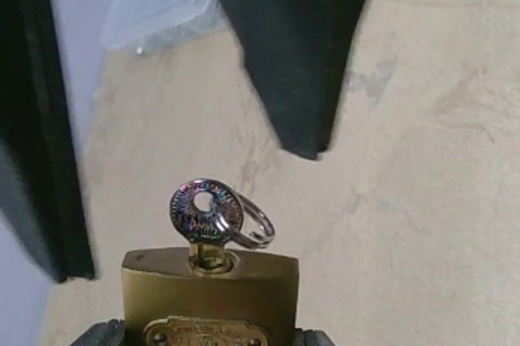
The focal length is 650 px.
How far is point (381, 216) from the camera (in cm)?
35.6
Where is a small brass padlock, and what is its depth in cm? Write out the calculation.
Position in the image: (207, 295)
Opposite edges: (126, 328), (294, 328)
Size in the image = 294 − 126 = 168 px
Actual size ≈ 3.5 cm
Distance = focal length × actual size ÷ size in the image = 650 × 3.5 ÷ 168 = 13.5 cm
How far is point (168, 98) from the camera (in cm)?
61.1
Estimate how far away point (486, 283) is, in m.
0.293
